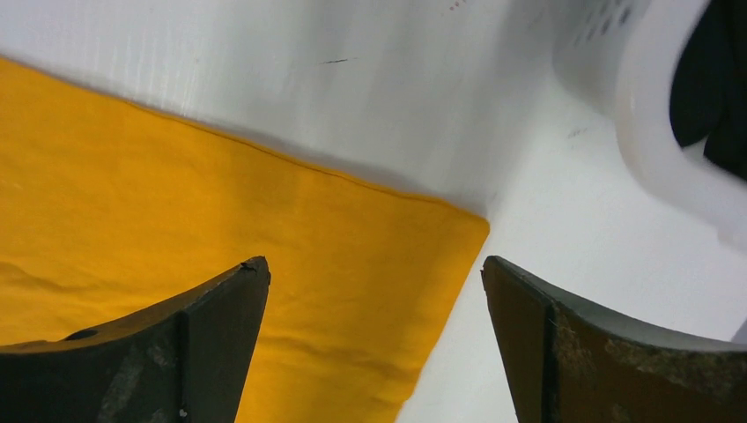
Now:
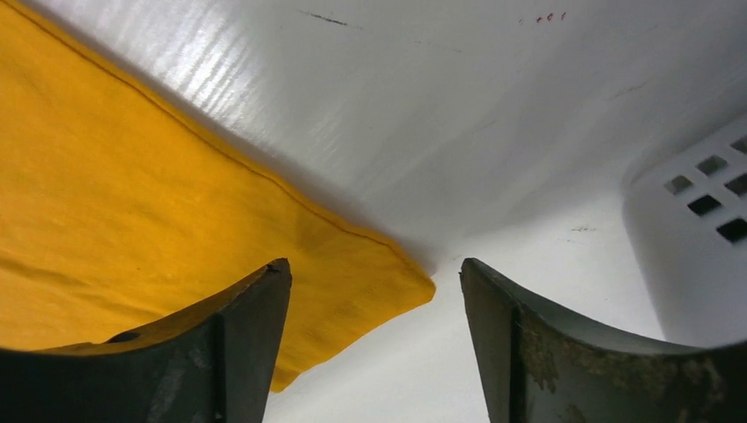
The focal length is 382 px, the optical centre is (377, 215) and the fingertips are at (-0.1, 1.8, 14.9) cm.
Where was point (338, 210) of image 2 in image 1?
[383, 180]
